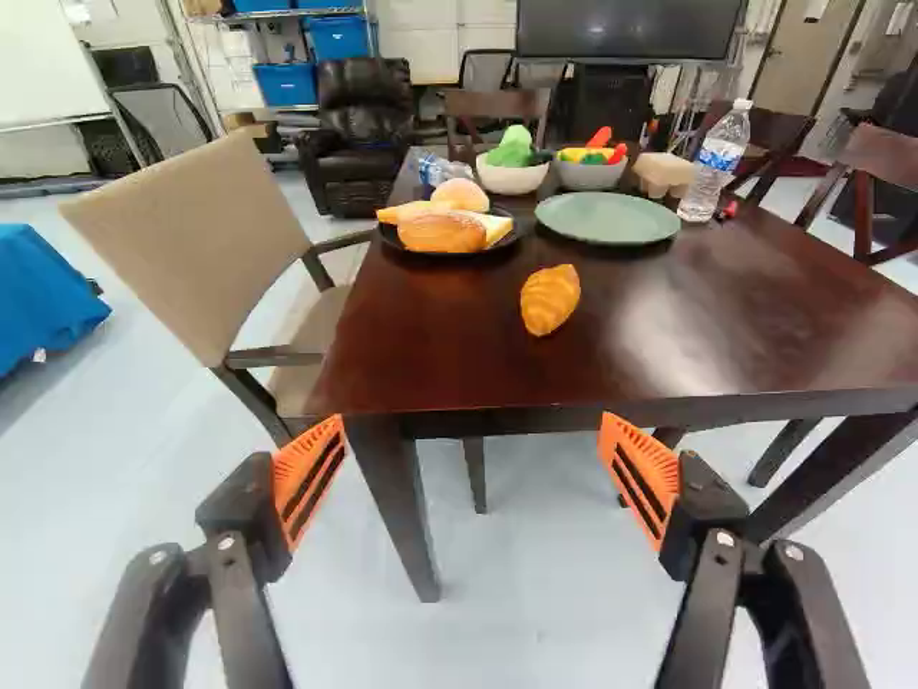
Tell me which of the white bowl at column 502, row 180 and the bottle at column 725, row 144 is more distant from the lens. white bowl
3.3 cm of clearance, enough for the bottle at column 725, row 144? no
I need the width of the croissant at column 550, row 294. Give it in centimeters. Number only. 7.2
